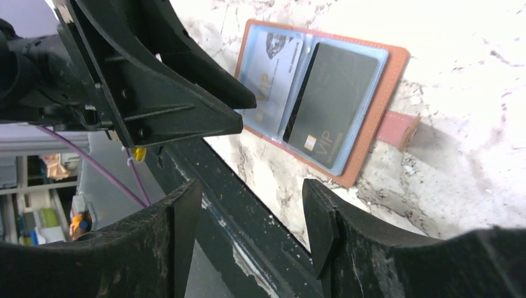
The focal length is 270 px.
Is the dark grey card at <342, 69> within 0.2 m of the gripper's fingertips in a straight line? True or false?
true
Would the pale VIP card at <271, 69> be too far away for the gripper fingertips to reach if they can move at most 0.3 m in a straight line? True or false?
false
